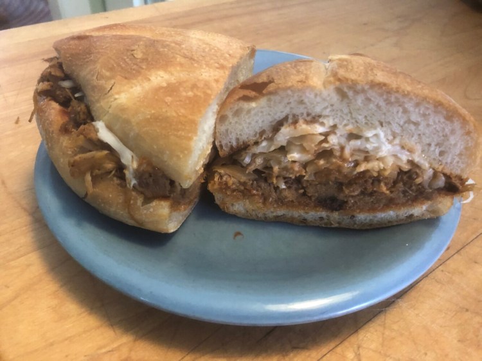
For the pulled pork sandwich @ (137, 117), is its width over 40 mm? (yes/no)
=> Yes.
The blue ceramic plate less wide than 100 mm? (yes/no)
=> No.
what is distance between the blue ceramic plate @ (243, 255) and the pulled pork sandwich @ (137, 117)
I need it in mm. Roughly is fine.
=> 90 mm.
